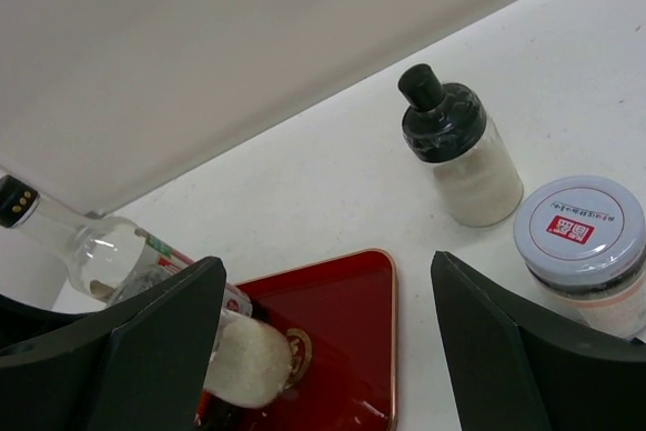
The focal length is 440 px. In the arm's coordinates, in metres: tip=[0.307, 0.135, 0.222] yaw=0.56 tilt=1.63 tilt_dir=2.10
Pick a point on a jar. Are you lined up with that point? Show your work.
Jar: at (579, 228)
Spot straight below the gripper: (512, 422)
Gap right in the picture ≈ 0.079 m
Gap up in the picture ≈ 0.055 m
Picture right, in the arm's axes = (cos(yaw), sin(yaw)) = (cos(0.56), sin(0.56)) = (0.847, 0.531)
Picture up, in the arm's axes = (-sin(yaw), cos(yaw)) = (-0.531, 0.847)
Move = gap right * picture right + gap up * picture up = 0.079 * (0.847, 0.531) + 0.055 * (-0.531, 0.847) = (0.038, 0.089) m
New position = tip + move = (0.307, 0.135) + (0.038, 0.089) = (0.345, 0.224) m
Distance to move = sqrt(0.038^2 + 0.089^2) = 0.097 m
Lined up (within 0.02 m)? 0.097 >= 0.02, so no
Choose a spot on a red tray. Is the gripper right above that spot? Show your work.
Red tray: at (333, 308)
Spot straight below the gripper: (512, 422)
Gap right in the picture ≈ -0.131 m
Gap up in the picture ≈ 0.120 m
Picture right, in the arm's axes = (cos(yaw), sin(yaw)) = (cos(0.56), sin(0.56)) = (0.847, 0.531)
Picture up, in the arm's axes = (-sin(yaw), cos(yaw)) = (-0.531, 0.847)
Move = gap right * picture right + gap up * picture up = -0.131 * (0.847, 0.531) + 0.120 * (-0.531, 0.847) = (-0.175, 0.032) m
New position = tip + move = (0.307, 0.135) + (-0.175, 0.032) = (0.132, 0.167) m
Distance to move = sqrt((-0.175)^2 + 0.032^2) = 0.178 m
Lined up (within 0.02 m)? 0.178 >= 0.02, so no
